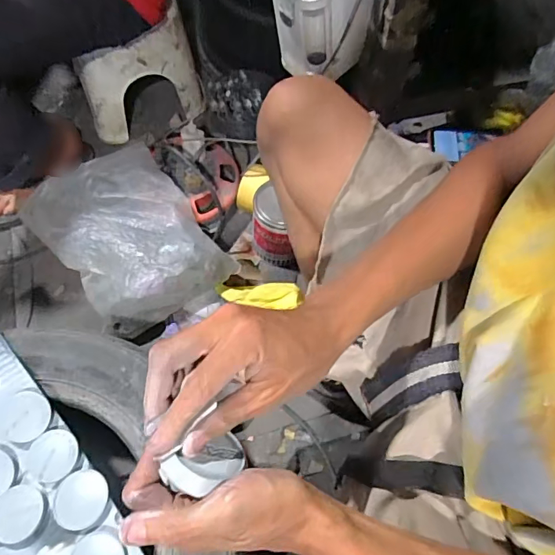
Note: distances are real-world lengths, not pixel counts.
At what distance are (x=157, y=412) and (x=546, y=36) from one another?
1.300m

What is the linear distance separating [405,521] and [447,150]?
1.932 feet

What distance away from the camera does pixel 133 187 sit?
2.487 feet

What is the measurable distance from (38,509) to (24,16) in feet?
2.100

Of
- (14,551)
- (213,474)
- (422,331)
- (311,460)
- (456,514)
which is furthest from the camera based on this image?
(311,460)

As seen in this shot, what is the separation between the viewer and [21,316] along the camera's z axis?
77.2 cm

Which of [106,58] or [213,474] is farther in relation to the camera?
[106,58]

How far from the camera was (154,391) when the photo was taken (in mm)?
299

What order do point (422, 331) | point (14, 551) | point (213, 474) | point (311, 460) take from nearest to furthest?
point (213, 474) → point (422, 331) → point (14, 551) → point (311, 460)

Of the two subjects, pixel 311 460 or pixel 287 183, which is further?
pixel 311 460

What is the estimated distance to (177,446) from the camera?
0.291 metres

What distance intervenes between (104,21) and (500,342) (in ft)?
2.396

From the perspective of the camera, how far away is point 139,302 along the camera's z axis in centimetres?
73.2

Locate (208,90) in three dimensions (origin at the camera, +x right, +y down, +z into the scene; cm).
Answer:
(-13.9, -37.4, 90.8)

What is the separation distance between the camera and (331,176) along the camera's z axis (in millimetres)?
489

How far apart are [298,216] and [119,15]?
0.474m

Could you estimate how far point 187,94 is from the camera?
0.954 metres

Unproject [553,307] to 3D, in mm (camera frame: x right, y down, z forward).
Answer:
(180, 20, 295)

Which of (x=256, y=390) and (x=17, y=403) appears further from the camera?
(x=17, y=403)

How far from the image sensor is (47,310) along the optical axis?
2.590ft

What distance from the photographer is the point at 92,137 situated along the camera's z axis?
0.979 metres

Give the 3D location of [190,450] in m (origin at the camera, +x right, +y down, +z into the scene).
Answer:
(-0.055, 0.110, 0.289)

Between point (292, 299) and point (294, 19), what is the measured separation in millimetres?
399
